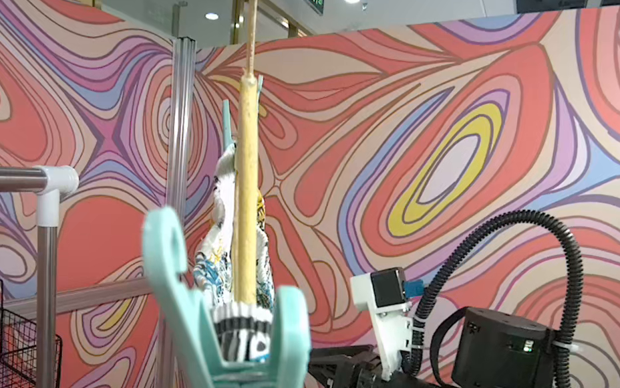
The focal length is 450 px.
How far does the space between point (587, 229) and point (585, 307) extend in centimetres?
10.6

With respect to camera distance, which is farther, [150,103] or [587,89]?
[150,103]

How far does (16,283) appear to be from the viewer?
2.260 feet

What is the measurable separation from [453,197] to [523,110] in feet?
0.48

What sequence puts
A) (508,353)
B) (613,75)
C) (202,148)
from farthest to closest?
(202,148) → (613,75) → (508,353)

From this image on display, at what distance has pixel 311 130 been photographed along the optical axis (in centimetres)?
87.7

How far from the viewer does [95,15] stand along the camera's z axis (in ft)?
2.70

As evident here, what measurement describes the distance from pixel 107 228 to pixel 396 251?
56.2 cm

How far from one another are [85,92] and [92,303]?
36.9 cm

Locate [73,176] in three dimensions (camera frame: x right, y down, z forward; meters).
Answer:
(-0.259, -0.019, 0.463)

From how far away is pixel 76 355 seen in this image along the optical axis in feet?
2.63

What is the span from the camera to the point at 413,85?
805mm

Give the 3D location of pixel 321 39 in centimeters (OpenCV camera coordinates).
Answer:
(1.2, -25.5, 87.4)

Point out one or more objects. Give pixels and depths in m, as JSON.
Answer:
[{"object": "mint clothespin", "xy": [288, 357], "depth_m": 0.086}]

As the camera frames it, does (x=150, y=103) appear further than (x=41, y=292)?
Yes

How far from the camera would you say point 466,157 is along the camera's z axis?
2.523 ft

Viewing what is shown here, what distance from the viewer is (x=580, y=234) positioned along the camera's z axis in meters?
0.71

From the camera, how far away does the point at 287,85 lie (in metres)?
0.90
